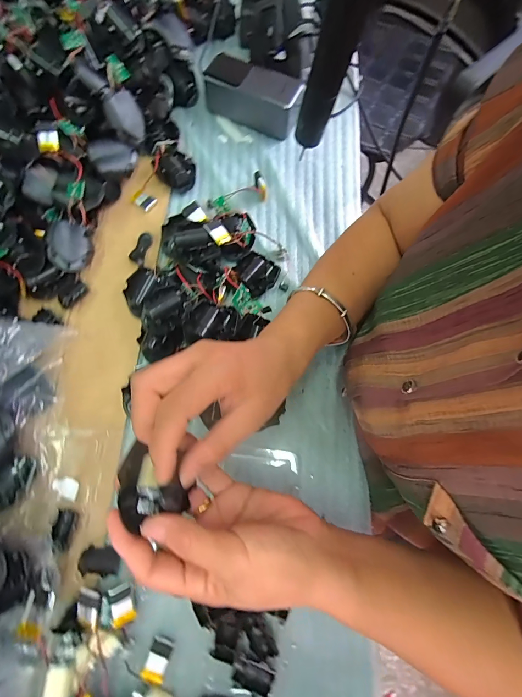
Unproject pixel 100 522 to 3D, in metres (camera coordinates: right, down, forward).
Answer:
(-0.165, 0.178, 0.331)

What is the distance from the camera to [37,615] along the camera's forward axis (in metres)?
0.28

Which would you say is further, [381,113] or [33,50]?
[381,113]

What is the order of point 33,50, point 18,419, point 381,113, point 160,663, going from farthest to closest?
point 381,113, point 33,50, point 18,419, point 160,663

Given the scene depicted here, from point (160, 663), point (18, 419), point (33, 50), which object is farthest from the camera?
point (33, 50)

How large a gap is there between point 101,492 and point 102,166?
1.277 feet

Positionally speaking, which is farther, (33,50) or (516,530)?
(33,50)

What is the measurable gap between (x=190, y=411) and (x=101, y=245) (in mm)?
321

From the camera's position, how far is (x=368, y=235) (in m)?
0.33

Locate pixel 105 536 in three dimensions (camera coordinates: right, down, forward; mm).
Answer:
(-159, 192, 330)

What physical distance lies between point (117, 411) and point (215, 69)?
1.494 ft

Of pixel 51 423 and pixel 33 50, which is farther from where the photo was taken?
pixel 33 50

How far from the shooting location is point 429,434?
0.23 meters

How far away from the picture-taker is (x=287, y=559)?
202 millimetres

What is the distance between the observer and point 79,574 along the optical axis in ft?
1.02

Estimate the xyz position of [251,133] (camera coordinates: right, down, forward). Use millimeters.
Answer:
(-15, -305, 478)

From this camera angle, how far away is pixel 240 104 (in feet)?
1.50

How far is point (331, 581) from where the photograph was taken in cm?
20.9

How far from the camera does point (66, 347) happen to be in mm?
377

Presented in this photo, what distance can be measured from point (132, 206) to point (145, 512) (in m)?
0.39

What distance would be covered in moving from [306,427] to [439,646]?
194mm

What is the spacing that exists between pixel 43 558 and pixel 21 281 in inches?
11.78

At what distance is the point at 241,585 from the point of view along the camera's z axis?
187 mm
